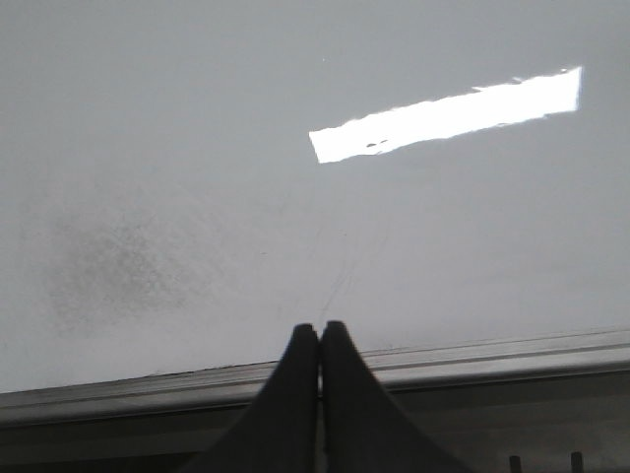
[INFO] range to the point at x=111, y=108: 382 mm
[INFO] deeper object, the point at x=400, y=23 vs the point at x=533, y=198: the point at x=400, y=23
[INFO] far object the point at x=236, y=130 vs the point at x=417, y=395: the point at x=236, y=130
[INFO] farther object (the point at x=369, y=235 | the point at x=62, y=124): the point at x=62, y=124
